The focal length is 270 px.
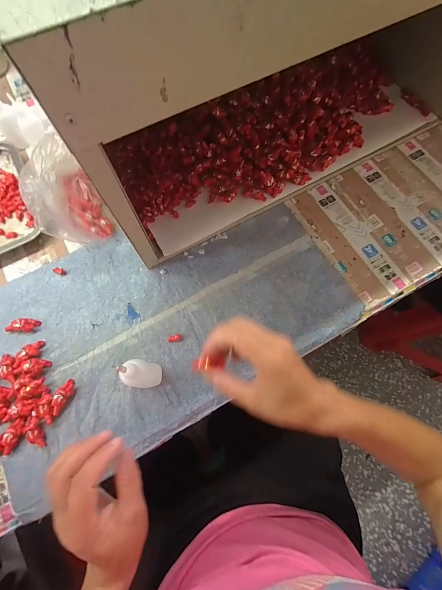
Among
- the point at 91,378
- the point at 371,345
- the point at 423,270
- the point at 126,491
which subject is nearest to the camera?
the point at 126,491

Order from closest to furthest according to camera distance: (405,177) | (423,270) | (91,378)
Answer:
(91,378) → (423,270) → (405,177)

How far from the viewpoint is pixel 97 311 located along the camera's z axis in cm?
38.5

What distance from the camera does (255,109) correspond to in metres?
0.45

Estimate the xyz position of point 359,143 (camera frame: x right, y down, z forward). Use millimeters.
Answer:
(230, -251, 449)

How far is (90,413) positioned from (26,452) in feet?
0.27

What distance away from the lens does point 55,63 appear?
15.6cm

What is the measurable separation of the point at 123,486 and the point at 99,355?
166 mm

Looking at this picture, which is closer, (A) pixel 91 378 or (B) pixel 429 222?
(A) pixel 91 378

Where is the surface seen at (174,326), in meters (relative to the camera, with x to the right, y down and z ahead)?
(-0.065, 0.044, 0.378)

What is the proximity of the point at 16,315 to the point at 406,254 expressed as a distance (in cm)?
57.8

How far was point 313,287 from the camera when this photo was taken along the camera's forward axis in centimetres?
39.4

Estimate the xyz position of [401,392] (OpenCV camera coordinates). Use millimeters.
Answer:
(673, 363, 1009)

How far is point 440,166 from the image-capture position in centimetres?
46.0

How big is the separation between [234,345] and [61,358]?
0.859 ft

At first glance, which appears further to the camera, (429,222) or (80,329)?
(429,222)

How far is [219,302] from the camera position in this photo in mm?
387

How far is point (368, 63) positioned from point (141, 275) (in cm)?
54.4

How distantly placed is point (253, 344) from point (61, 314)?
0.963 ft

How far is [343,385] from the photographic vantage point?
1.01 m

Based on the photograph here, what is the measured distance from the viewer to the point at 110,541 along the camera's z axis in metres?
0.24

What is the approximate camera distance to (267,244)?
417 mm

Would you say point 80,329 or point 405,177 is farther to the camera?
point 405,177
